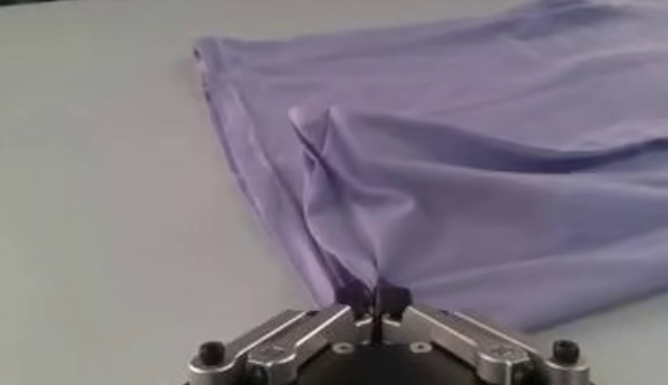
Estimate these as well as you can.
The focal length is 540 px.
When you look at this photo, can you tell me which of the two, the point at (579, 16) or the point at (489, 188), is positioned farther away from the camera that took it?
the point at (579, 16)
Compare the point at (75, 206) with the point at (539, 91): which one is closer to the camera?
the point at (75, 206)
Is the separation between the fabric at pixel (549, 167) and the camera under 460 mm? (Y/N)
Y
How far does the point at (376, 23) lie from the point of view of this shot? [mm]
449 mm
